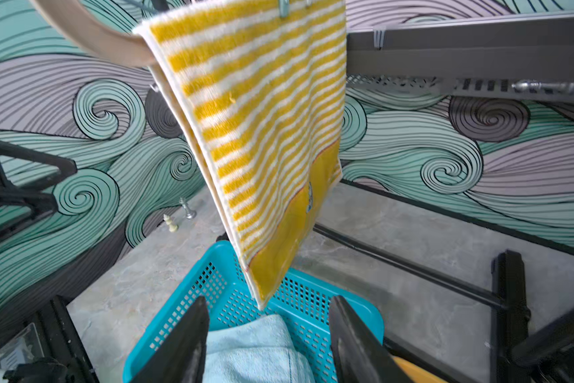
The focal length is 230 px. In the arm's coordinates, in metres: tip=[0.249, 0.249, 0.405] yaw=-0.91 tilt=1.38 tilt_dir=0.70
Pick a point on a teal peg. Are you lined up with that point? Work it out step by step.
Teal peg: at (283, 1)
Spot straight below the gripper: below the picture
Gap right in the picture ≈ 0.029 m
Gap up in the picture ≈ 0.209 m
Picture right, in the arm's axes = (cos(yaw), sin(yaw)) = (cos(-0.91), sin(-0.91)) = (0.614, -0.790)
Picture up, in the arm's axes = (-sin(yaw), cos(yaw)) = (0.790, 0.614)
Move = gap right · picture right + gap up · picture up = 0.029 · (0.614, -0.790) + 0.209 · (0.790, 0.614) = (0.183, 0.105) m
Goal = tip + move = (0.249, 0.249) + (0.183, 0.105) = (0.432, 0.354) m
Distance to move = √(0.183² + 0.105²) = 0.211 m
Lined up (within 0.02 m)? 0.211 ≥ 0.02, so no
